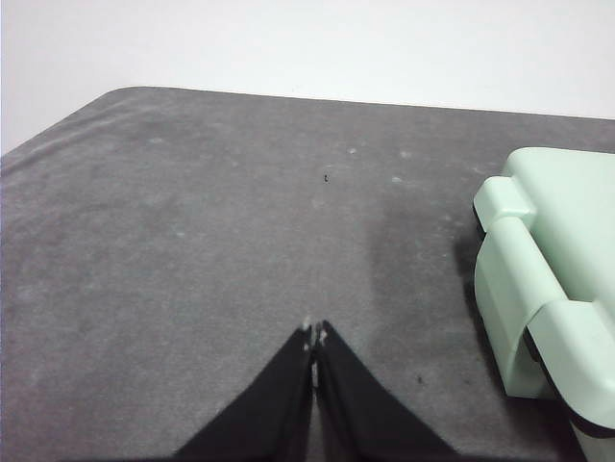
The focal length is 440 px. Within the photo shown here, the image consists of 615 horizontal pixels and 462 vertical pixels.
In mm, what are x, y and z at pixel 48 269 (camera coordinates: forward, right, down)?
(317, -192, 27)

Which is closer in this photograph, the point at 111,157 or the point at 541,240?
the point at 541,240

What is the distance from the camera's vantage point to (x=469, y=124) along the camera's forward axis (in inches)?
24.56

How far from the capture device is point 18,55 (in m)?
0.667

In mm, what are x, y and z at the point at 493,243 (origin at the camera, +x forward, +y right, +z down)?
(259, 106, 7)

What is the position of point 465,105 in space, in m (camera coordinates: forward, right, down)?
(0.676, 0.233, -0.194)

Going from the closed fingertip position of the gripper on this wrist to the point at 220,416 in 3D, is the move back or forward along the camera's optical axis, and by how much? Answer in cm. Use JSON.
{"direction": "back", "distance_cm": 4.6}

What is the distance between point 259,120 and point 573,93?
470mm

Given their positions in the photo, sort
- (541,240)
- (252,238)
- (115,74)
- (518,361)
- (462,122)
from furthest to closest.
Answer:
(115,74) → (462,122) → (252,238) → (541,240) → (518,361)

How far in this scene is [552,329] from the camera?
0.189 meters

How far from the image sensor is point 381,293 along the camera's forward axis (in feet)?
1.029

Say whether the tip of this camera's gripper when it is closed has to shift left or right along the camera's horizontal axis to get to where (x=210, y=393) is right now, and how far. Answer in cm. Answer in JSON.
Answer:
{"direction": "left", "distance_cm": 5.8}

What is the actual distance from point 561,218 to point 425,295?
105 mm

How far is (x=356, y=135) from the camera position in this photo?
569 mm

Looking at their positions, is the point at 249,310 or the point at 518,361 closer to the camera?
the point at 518,361

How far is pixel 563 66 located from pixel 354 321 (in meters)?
0.567

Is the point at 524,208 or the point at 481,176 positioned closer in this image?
the point at 524,208

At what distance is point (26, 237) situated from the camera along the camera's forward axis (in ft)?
1.139

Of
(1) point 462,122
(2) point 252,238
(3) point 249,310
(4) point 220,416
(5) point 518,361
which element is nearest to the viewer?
(4) point 220,416

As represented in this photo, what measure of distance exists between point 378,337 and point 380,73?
0.488 m

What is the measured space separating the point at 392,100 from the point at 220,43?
0.271 m

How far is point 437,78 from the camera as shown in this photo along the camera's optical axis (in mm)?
655

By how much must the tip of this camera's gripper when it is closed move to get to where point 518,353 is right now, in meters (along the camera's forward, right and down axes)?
(0.094, 0.100, 0.031)

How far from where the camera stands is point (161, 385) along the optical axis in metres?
0.242

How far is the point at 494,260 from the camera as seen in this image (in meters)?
0.254

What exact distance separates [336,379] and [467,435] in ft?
0.570

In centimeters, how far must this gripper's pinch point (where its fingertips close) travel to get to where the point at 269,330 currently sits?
16.2
